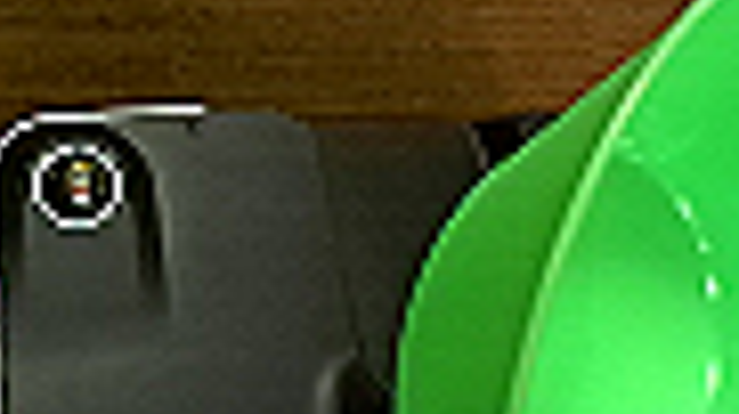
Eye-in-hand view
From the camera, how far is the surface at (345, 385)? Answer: 48.8 centimetres
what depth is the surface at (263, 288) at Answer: 49.4 centimetres
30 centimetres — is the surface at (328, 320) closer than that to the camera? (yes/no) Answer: No
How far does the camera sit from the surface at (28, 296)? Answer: 43.3 centimetres
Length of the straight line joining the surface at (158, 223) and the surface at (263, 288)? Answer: 8.2 centimetres
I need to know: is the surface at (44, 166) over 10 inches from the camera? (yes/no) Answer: Yes
